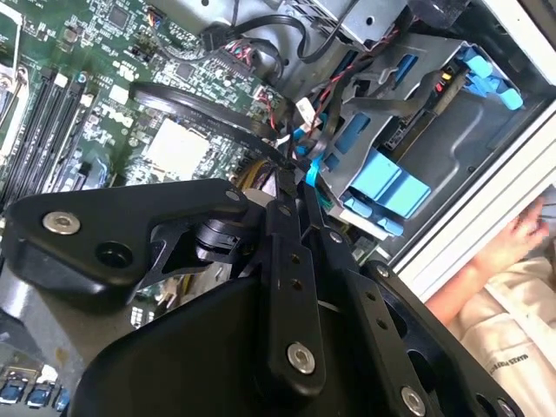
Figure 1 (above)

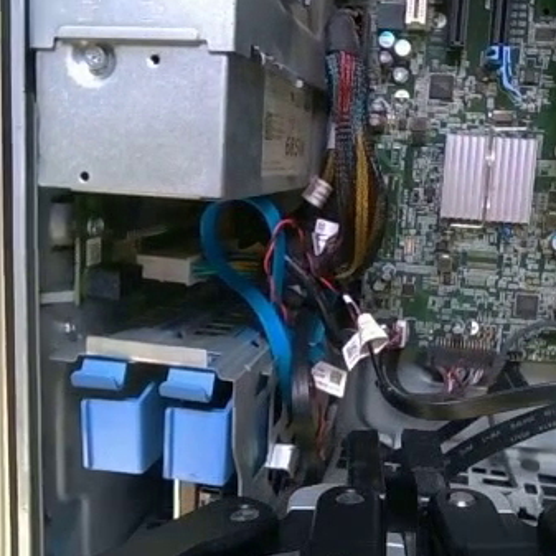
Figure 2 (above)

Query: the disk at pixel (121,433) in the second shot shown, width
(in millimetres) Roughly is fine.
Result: approx. 27 mm
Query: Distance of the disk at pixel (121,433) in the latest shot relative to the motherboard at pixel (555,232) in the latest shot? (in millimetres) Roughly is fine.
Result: approx. 218 mm
